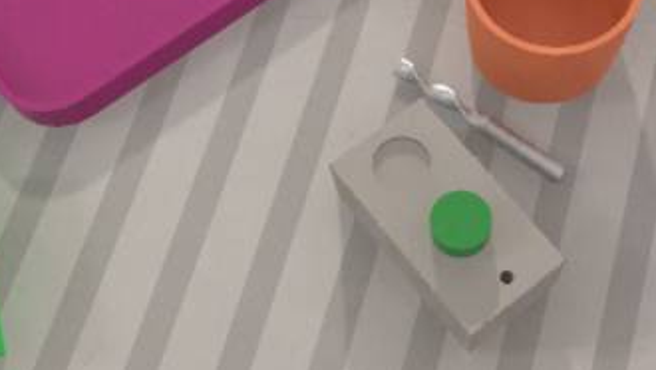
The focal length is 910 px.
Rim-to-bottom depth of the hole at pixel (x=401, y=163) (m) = 0.003
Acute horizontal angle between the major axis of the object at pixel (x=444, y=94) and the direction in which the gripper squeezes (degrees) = 39
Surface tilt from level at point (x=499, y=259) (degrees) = 1
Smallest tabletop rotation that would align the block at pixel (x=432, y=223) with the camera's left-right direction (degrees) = 54
